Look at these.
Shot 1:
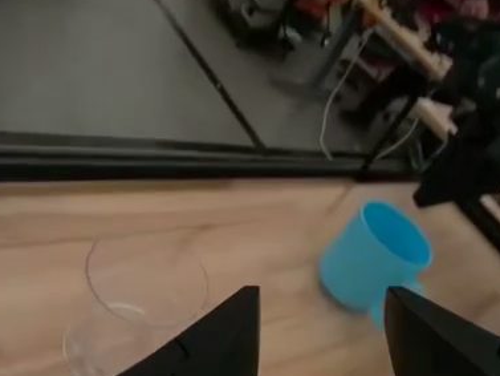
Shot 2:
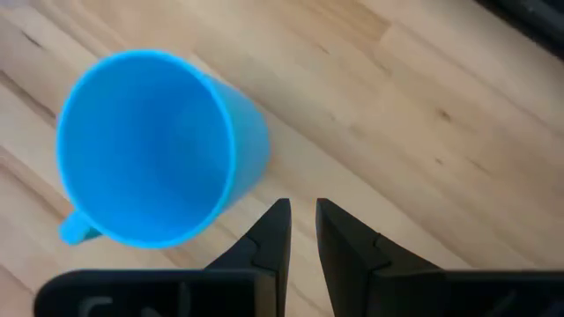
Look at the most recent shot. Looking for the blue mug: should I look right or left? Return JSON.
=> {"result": "left"}
